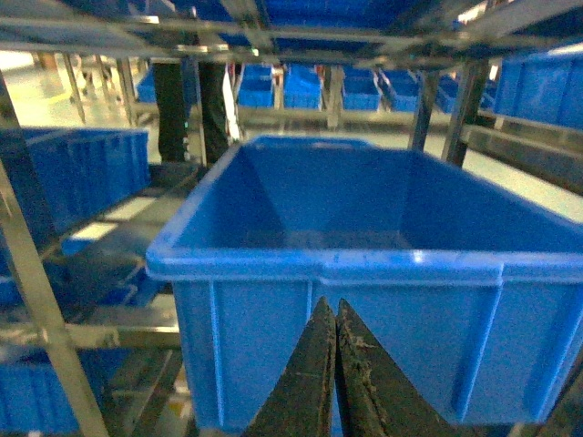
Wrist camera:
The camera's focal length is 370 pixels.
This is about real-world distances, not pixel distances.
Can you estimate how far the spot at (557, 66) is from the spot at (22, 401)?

54.5 in

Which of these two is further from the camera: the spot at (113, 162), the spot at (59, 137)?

The spot at (113, 162)

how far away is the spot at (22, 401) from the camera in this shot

28.2 in

